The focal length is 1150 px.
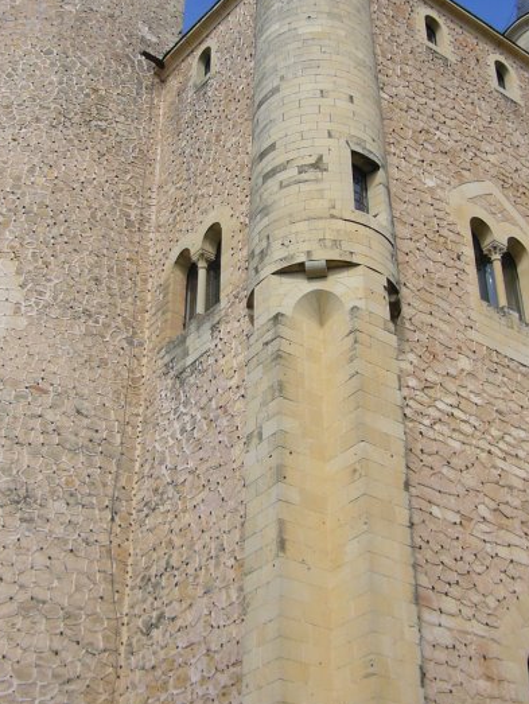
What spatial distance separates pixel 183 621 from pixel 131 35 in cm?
982

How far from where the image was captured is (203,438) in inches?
487

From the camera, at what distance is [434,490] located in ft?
35.8

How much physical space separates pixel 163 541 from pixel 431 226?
473 centimetres

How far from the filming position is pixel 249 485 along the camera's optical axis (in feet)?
34.0

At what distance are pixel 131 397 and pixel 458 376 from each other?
4.20 m

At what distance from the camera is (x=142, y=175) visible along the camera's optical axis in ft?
53.3

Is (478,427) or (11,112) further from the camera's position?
(11,112)

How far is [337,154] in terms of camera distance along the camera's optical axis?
12.1 meters

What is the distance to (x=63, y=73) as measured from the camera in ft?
54.2

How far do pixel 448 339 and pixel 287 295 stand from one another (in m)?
2.28

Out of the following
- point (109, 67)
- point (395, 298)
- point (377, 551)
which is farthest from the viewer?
point (109, 67)

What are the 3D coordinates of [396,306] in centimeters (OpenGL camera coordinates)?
(133, 46, -1156)

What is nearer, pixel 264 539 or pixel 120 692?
pixel 264 539

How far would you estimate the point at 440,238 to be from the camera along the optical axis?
44.1 ft

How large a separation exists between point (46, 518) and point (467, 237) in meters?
5.92

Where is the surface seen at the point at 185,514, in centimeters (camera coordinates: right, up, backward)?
(-83, -169, -1217)

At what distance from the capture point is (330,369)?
1083 cm

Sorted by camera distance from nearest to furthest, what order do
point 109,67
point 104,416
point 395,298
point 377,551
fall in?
point 377,551, point 395,298, point 104,416, point 109,67

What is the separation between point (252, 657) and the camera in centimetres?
942

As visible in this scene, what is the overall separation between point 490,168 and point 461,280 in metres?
2.60

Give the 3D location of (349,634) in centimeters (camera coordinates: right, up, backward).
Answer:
(68, -225, -933)
